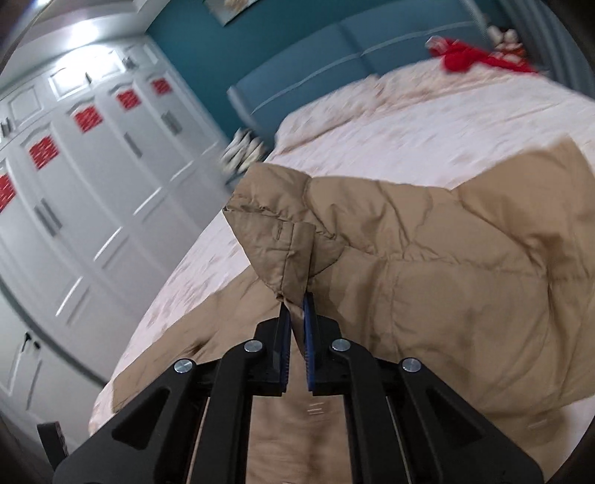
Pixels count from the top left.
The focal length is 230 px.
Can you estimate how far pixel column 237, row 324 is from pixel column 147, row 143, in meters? 1.592 meters
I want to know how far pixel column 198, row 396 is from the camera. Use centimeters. 5.7 centimeters
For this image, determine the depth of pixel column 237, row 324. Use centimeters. 30.7 centimeters
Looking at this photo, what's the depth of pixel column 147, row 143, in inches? 49.5 inches
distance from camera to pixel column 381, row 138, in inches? 25.0 inches
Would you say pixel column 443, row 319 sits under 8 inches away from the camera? Yes
